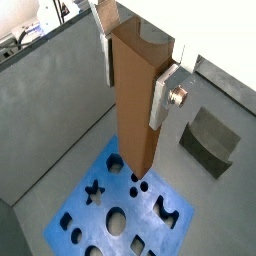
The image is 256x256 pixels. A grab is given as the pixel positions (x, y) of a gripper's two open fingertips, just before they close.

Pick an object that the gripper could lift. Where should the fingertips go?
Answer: [[199, 165], [209, 148]]

